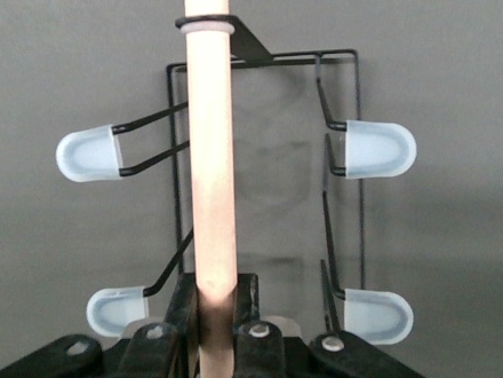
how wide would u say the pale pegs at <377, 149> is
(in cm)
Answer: 2.4 cm
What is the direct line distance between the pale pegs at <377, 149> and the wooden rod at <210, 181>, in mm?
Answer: 59 mm
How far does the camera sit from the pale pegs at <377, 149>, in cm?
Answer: 15.3 cm
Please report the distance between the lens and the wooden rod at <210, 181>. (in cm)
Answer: 13.9 cm
